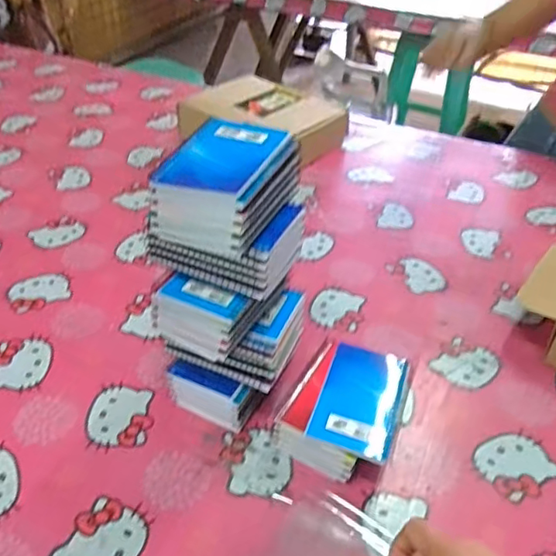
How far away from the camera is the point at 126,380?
0.672 meters

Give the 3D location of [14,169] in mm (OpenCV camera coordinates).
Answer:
(-492, -203, 1049)

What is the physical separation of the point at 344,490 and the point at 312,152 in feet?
2.308

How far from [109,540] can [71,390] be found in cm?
19.5

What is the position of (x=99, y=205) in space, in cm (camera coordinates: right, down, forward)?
(-30.2, -12.2, 95.0)

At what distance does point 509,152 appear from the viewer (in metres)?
1.153

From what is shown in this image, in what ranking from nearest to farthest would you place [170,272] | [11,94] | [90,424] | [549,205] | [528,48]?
[170,272], [90,424], [549,205], [11,94], [528,48]

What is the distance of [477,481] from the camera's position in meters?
0.579

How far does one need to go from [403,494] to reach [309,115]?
742 millimetres

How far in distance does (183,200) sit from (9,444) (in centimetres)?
34.6

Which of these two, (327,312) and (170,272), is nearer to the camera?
(170,272)

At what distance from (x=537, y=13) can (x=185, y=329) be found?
93.1cm

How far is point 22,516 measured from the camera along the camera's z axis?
1.796 feet

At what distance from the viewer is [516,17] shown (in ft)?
3.451

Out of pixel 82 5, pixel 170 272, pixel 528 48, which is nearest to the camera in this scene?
pixel 170 272

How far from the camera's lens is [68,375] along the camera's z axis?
67.7cm

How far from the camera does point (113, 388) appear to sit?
0.663 m

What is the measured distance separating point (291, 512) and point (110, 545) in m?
0.172

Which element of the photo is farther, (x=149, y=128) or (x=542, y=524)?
(x=149, y=128)

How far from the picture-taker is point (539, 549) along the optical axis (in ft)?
1.735

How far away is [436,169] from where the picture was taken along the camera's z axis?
108.2 centimetres

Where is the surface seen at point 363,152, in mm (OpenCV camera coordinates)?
(174, -256, 1145)

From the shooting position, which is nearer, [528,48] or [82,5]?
[528,48]
